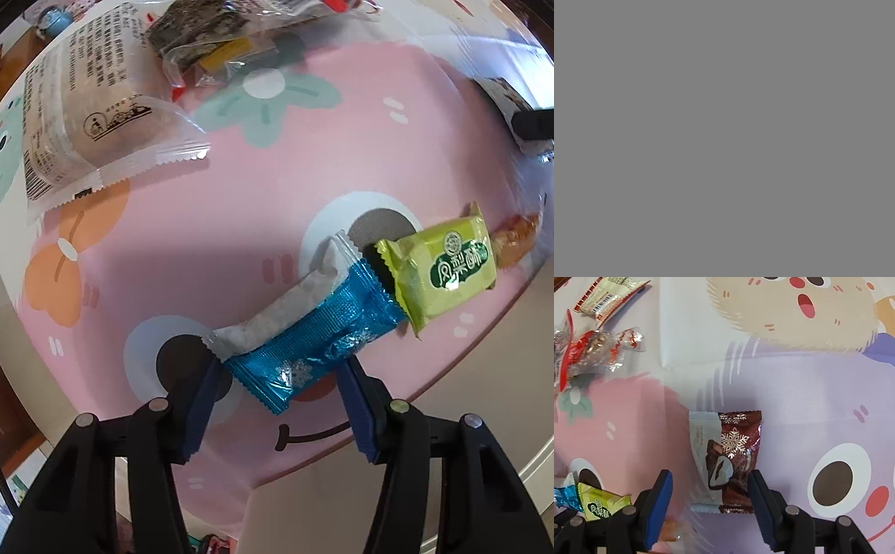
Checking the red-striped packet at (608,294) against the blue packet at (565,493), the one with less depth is the red-striped packet.
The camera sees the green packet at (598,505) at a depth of 5.4 in.
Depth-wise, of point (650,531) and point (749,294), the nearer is point (650,531).
